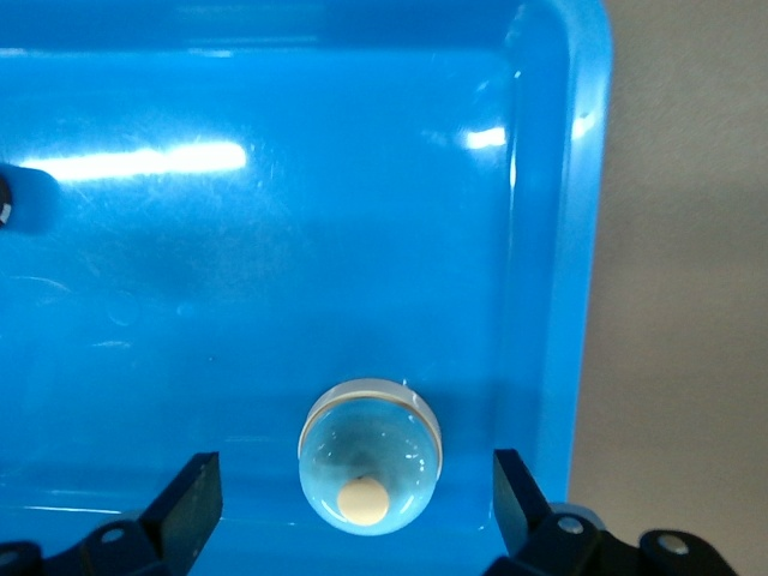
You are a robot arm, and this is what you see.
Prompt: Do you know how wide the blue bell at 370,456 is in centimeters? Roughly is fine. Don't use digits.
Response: six centimetres

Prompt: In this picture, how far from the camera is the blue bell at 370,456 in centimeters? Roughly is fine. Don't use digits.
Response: eighteen centimetres

